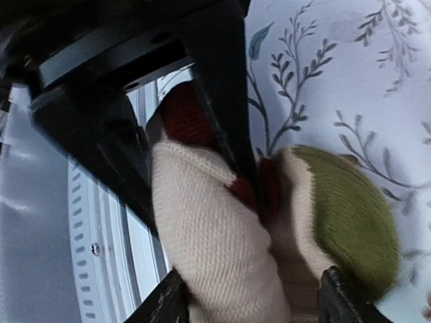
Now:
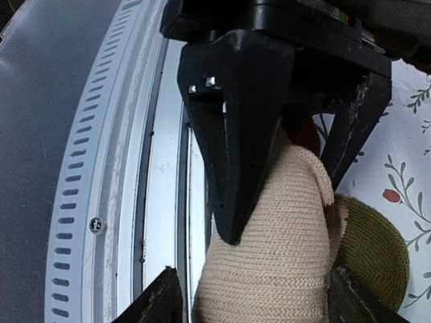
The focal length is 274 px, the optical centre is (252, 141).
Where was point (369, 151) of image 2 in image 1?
[313, 112]
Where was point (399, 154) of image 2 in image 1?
[351, 106]
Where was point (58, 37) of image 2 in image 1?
hidden
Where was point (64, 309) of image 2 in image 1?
out of view
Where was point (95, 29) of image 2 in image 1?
hidden
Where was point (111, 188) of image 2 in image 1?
[101, 213]
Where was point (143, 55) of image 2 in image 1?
hidden
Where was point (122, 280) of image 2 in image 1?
[124, 292]
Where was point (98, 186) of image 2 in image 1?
[93, 214]
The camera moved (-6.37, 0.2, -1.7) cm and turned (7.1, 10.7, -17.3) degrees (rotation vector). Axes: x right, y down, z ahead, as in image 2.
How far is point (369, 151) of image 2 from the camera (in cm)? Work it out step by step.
Same point in image 1: (313, 112)
Lens distortion: too large to triangulate
Depth: about 15.1 cm
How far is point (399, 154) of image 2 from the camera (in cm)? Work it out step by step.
Same point in image 1: (351, 106)
Lens distortion: too large to triangulate
Depth: about 14.6 cm
